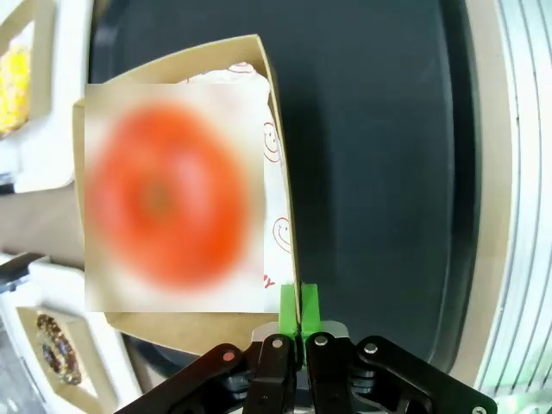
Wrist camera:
Estimate depth: the small cardboard tray located at (x=281, y=172). Use meters. It's about 0.135 meters away.
I want to know how far the point at (x=466, y=147) is from the camera. Use meters. About 0.152 meters from the camera.
What depth would a depth sensor at the camera report for the point at (x=171, y=196) (meters)? Depth: 0.137 meters.
